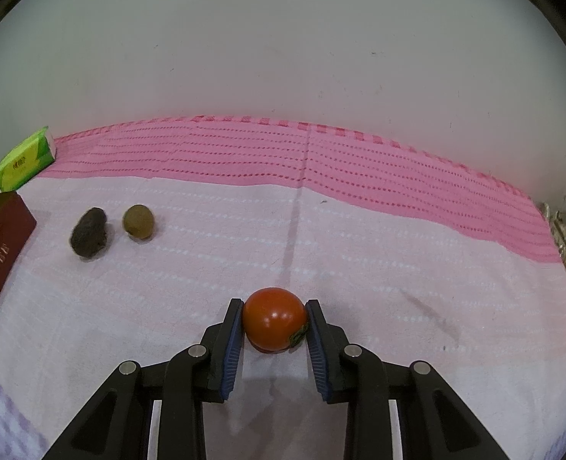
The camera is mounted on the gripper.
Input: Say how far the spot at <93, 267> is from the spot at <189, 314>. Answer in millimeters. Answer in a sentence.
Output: As the crow flies, the spot at <93, 267> to the spot at <189, 314> is 91 mm.
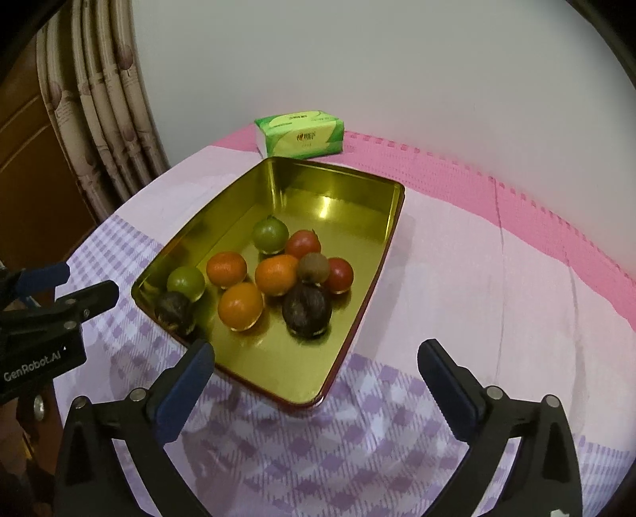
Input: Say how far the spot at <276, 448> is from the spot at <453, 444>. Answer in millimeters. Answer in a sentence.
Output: As the crow flies, the spot at <276, 448> to the spot at <453, 444> is 129 mm.
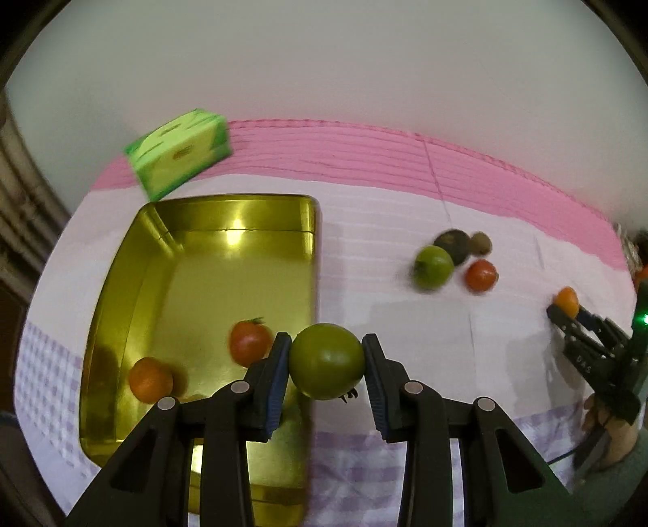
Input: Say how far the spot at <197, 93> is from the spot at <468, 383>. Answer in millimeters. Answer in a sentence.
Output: As the crow flies, the spot at <197, 93> to the spot at <468, 383> is 538 mm.
